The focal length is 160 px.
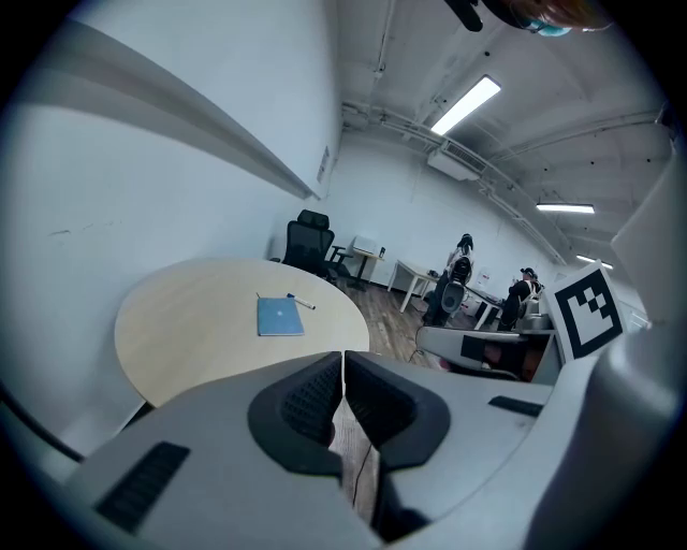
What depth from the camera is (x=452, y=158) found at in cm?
240.2

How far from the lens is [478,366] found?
0.110 m

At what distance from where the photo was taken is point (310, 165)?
1.812m

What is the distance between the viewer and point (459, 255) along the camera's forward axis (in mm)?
2274

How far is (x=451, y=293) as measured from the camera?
92.33 inches

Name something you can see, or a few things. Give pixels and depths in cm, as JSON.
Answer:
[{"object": "marker", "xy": [302, 302], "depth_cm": 71.5}, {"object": "notebook", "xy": [281, 317], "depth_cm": 57.7}]

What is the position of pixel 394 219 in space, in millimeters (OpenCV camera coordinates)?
(1119, -1178, 3392)

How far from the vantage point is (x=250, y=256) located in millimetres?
1408

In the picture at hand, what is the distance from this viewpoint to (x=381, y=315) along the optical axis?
2.551 metres

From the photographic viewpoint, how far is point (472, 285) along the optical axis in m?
3.773

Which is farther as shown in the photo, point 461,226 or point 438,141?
point 461,226

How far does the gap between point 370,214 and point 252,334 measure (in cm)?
337.8

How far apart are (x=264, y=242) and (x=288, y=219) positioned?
0.658 metres

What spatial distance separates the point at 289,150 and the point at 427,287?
3.982 meters

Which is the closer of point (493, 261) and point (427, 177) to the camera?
point (427, 177)

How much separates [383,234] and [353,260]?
881mm

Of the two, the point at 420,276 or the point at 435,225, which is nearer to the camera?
the point at 420,276

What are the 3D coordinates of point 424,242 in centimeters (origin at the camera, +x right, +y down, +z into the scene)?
(188.1, -71.6, 351.1)
